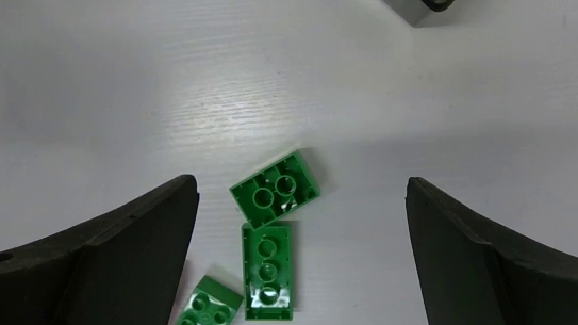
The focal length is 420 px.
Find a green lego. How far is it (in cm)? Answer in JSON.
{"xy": [213, 306], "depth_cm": 26.8}
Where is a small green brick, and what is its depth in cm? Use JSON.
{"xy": [267, 253], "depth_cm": 27.4}
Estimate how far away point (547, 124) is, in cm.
26.7
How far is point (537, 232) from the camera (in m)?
0.271
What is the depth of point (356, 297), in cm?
28.0
